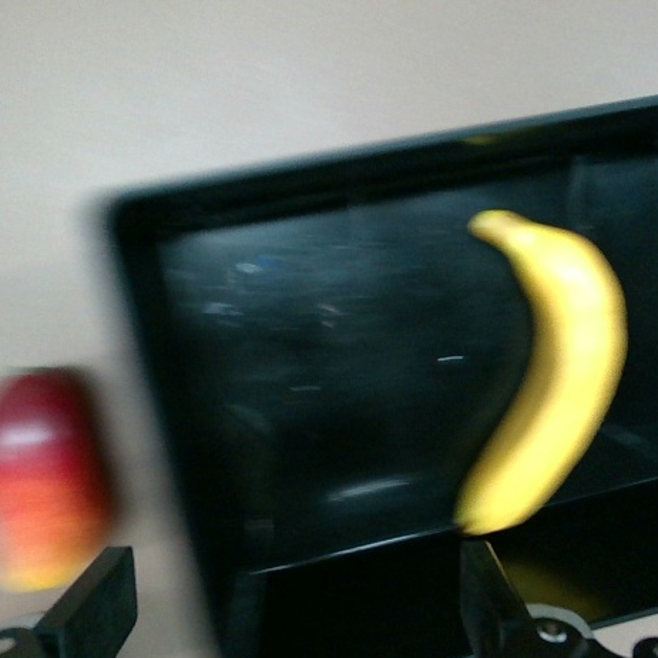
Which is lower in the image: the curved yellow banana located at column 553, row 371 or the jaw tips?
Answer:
the jaw tips
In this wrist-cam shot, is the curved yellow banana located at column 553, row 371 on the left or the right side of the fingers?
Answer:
right
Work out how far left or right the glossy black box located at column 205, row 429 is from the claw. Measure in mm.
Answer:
66 millimeters to the left
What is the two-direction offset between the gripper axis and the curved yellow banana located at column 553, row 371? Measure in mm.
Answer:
131 millimeters to the right; 37 millimeters up
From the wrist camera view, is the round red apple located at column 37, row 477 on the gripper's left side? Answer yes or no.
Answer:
yes
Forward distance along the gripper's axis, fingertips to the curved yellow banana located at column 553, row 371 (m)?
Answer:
about 0.147 meters
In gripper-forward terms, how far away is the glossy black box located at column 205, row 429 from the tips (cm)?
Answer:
about 15.9 centimeters
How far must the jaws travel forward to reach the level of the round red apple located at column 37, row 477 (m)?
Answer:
about 0.100 meters
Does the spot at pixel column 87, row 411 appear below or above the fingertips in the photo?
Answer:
above
